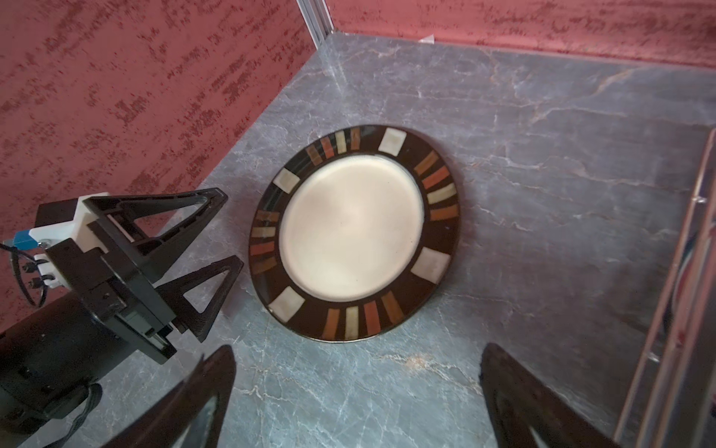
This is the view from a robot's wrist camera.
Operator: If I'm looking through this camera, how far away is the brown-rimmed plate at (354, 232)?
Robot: ~9.9 inches
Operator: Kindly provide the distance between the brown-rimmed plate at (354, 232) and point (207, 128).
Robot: ~13.6 inches
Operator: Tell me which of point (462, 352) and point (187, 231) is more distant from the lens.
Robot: point (462, 352)
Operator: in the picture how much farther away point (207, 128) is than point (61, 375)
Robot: ~11.2 inches
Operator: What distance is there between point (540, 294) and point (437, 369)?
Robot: ~3.8 inches
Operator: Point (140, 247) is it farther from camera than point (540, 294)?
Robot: no
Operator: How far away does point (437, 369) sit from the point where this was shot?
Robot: ~7.8 inches
